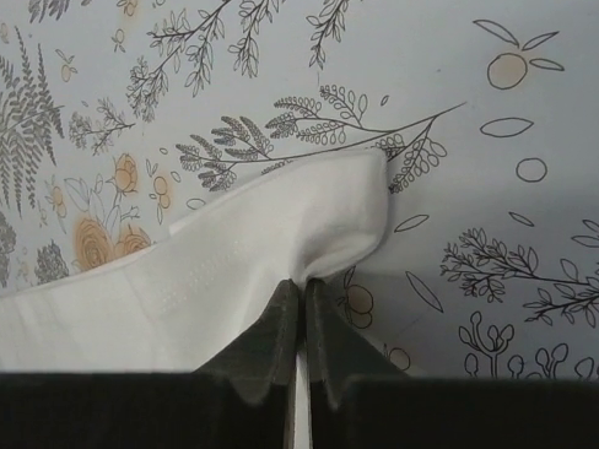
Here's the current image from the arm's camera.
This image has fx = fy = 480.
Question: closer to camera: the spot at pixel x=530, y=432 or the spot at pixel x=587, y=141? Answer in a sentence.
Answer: Of the spot at pixel x=587, y=141 and the spot at pixel x=530, y=432, the one nearer the lens is the spot at pixel x=530, y=432.

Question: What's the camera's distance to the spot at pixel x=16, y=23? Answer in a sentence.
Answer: The spot at pixel x=16, y=23 appears at a camera distance of 26.0cm.

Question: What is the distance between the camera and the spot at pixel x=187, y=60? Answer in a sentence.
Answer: From where the picture was taken, the spot at pixel x=187, y=60 is about 17.5cm away.

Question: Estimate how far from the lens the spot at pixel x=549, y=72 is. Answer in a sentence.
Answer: The camera sees the spot at pixel x=549, y=72 at a depth of 10.1cm.

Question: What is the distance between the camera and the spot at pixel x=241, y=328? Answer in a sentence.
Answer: The distance between the lens and the spot at pixel x=241, y=328 is 17.7cm.

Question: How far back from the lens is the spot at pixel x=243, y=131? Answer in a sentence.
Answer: Seen from the camera, the spot at pixel x=243, y=131 lies at a depth of 16.2cm.

